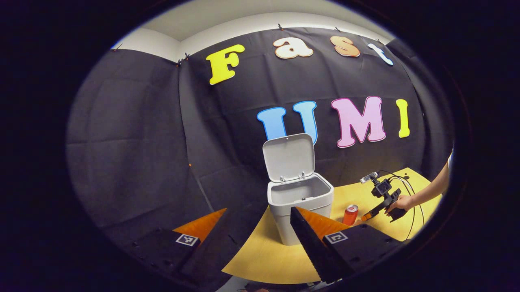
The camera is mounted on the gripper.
Is the breadth of the bin lid smaller than 16 centimeters?
No
How far are the bin lid at (x=289, y=149) and the grey bin at (x=298, y=187) from each other?
roughly 21.7 centimeters
